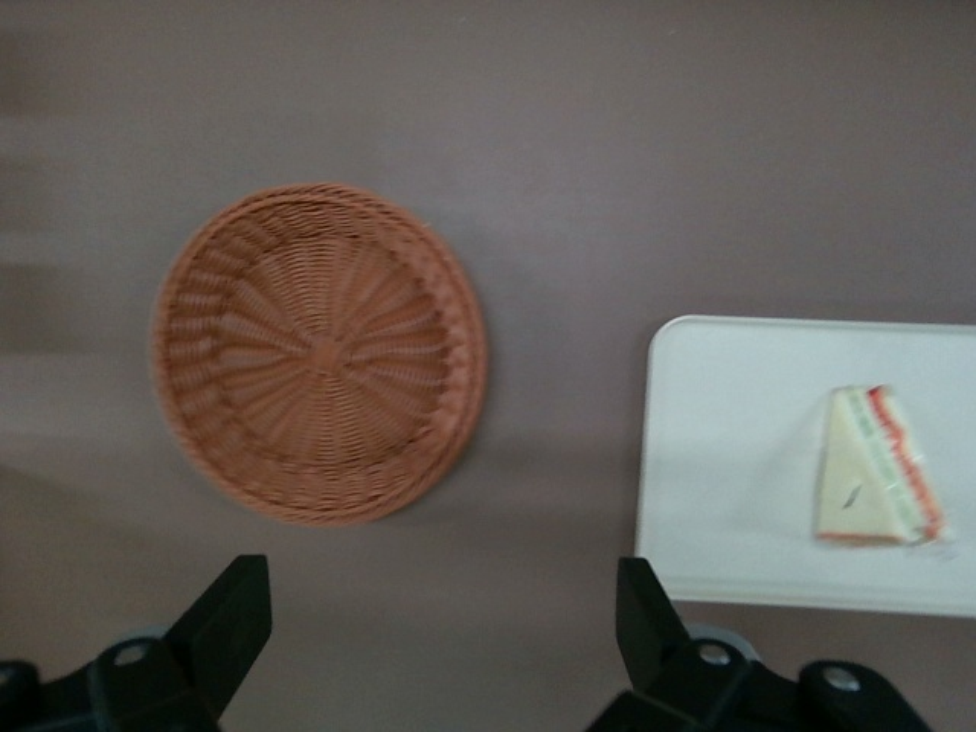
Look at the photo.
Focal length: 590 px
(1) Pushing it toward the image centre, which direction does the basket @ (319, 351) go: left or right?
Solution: right
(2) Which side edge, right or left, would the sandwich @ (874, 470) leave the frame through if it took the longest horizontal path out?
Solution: left
